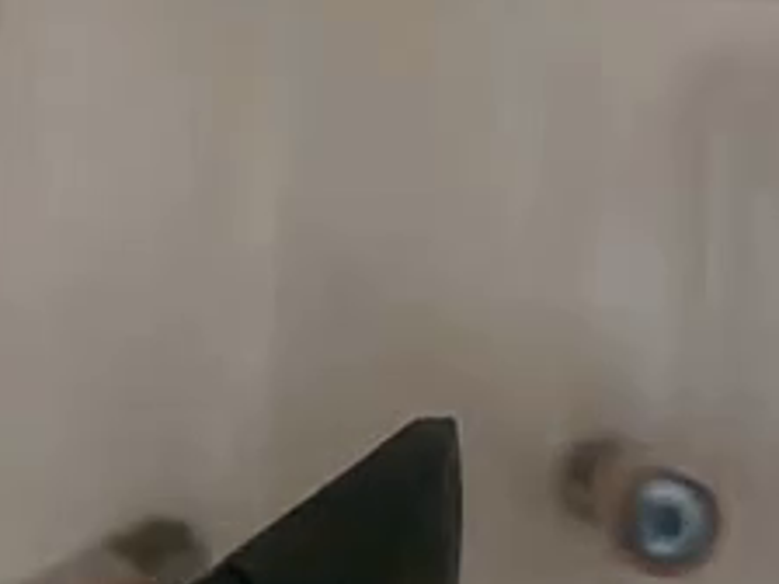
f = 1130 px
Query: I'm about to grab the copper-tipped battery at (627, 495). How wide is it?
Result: The copper-tipped battery at (627, 495) has a width of 15 mm.
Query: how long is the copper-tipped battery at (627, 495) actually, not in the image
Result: In the real world, the longest dimension of the copper-tipped battery at (627, 495) is about 28 mm.
